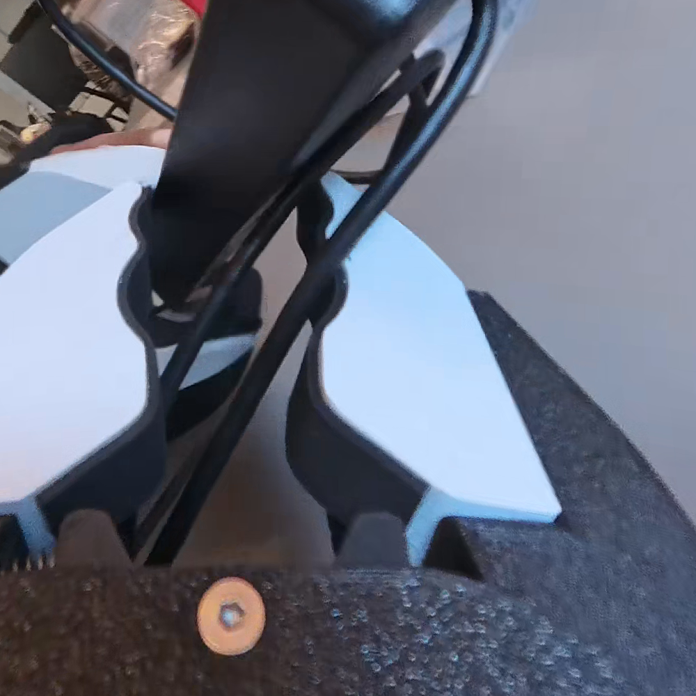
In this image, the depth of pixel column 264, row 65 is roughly 0.08 meters.
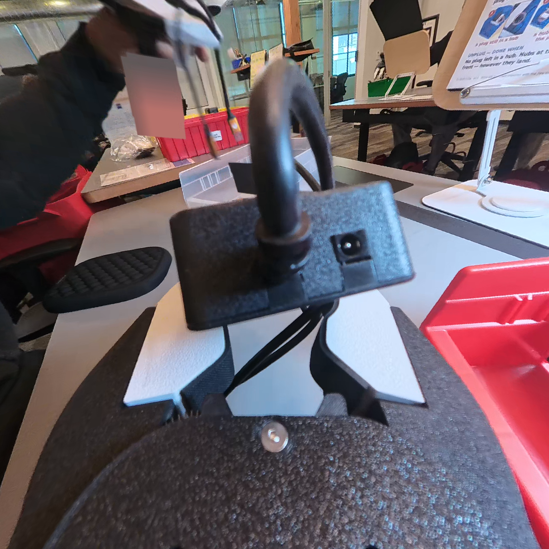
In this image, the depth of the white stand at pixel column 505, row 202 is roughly 0.37 meters.
